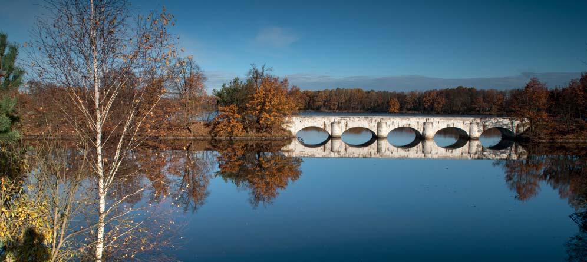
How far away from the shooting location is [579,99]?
33406 mm

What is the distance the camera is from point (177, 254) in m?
9.25

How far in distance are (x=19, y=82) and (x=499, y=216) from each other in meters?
15.4

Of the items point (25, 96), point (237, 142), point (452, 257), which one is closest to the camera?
point (452, 257)

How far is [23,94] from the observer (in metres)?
20.2

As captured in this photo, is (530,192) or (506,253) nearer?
(506,253)

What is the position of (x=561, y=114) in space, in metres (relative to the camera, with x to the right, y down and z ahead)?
(28.65, -1.76, 37.09)

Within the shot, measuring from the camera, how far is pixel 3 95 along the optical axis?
24.1 feet

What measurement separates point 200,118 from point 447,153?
91.3 feet

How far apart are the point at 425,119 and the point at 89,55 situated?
1387 inches

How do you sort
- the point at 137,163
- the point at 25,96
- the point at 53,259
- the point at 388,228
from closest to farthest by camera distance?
the point at 53,259 < the point at 388,228 < the point at 137,163 < the point at 25,96

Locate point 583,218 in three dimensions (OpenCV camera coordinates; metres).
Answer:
(10.58, 3.18, 12.64)

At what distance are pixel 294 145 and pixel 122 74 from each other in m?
25.6

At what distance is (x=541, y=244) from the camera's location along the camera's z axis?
1055 centimetres

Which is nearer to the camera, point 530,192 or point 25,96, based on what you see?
point 530,192

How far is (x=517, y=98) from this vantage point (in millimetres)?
37250

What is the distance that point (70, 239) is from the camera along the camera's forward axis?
332 inches

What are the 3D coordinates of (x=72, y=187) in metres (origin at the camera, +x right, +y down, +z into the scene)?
(-3.56, 0.91, 5.60)

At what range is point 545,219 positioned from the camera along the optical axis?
42.0 ft

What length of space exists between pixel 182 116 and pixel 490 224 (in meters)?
25.2

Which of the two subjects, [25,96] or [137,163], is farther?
[25,96]

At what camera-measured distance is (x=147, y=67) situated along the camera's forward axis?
256 inches

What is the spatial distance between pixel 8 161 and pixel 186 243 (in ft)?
15.6
